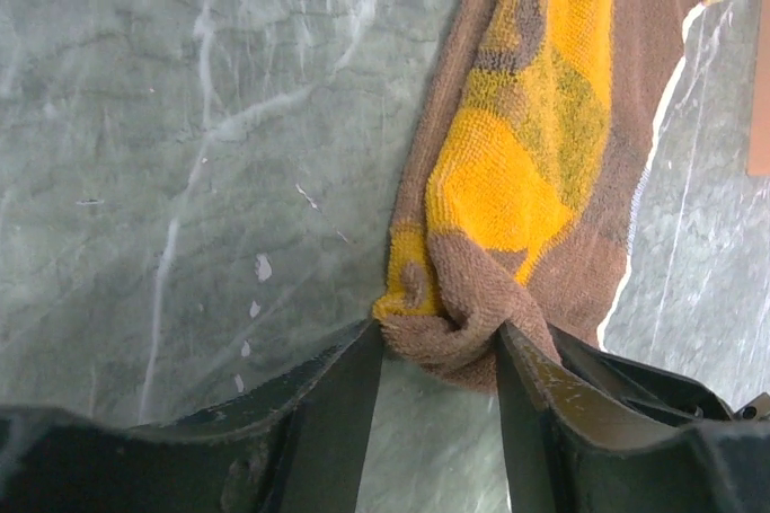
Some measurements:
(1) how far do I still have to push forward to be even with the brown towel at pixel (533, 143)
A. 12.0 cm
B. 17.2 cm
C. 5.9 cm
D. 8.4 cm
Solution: C.
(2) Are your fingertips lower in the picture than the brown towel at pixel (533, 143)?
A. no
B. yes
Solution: B.
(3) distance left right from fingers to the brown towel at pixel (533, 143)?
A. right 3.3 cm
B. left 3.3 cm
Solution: A.
